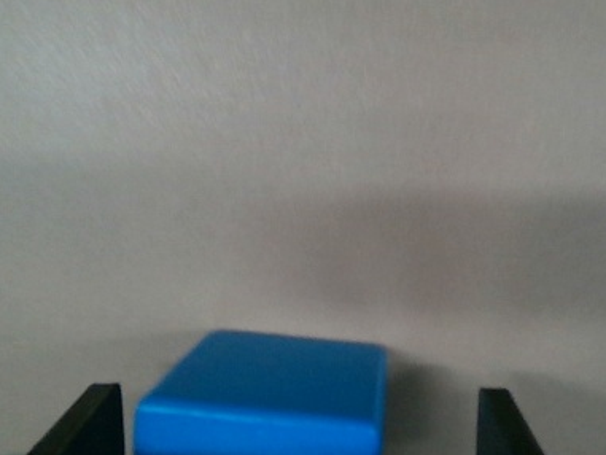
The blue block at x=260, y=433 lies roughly 4.5 centimeters from the fingertips.
